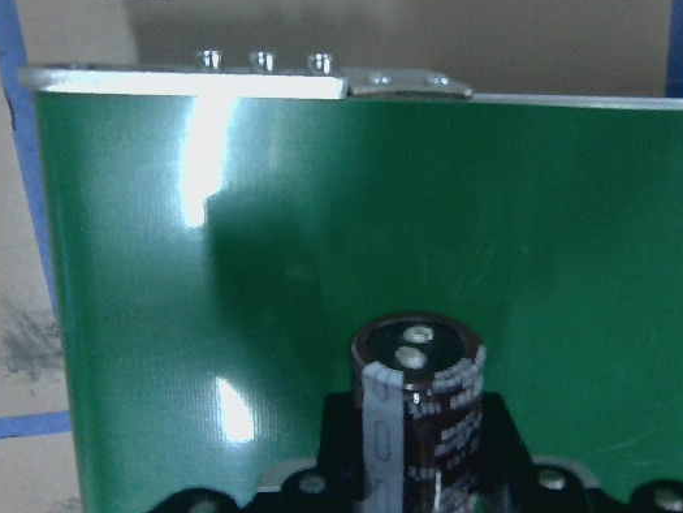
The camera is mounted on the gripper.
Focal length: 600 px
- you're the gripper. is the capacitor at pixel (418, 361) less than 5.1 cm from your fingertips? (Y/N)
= Y
